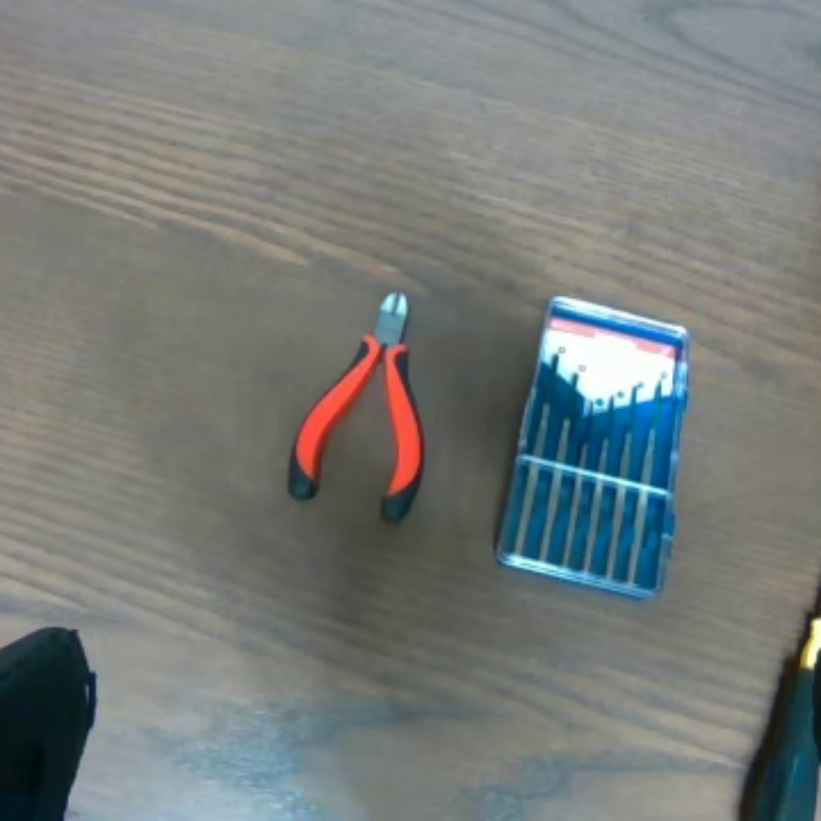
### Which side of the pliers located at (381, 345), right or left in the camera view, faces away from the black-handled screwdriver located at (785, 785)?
left

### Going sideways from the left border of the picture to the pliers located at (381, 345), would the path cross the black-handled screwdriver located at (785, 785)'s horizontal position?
no

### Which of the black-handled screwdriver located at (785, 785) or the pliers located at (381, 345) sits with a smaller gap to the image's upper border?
the pliers

